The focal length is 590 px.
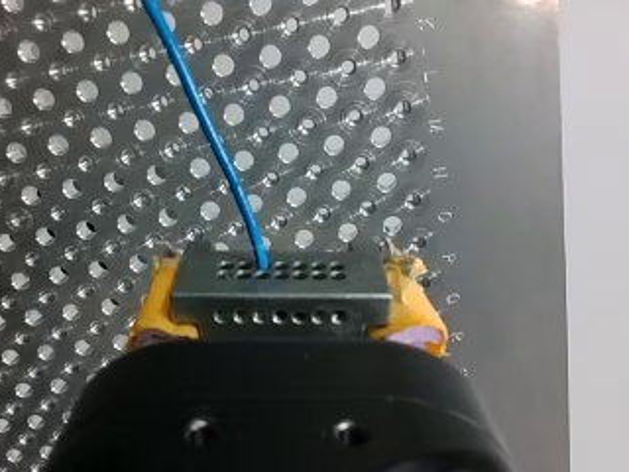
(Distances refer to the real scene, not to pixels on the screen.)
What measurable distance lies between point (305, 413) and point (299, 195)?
0.634 ft

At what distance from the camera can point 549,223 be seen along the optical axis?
0.881 feet

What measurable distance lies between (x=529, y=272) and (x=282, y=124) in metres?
0.131

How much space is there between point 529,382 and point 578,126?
0.406 feet

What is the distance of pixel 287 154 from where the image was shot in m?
0.259

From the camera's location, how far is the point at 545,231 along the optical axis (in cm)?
27.0

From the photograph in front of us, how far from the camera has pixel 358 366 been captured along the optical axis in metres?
0.083

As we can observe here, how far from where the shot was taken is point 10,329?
0.953 feet

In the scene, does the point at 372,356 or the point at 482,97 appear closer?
the point at 372,356

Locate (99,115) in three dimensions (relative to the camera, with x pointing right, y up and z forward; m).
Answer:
(-0.094, 0.053, 0.256)

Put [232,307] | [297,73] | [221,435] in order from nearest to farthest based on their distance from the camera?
[221,435] < [232,307] < [297,73]

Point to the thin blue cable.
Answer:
[207,126]

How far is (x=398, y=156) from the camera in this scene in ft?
0.849

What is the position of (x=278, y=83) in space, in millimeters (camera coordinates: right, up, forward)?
(-15, 64, 249)

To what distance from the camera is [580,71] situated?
0.897 feet

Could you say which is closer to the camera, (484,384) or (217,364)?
(217,364)

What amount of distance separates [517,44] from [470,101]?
2.8cm

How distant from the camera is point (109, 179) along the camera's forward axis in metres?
0.266
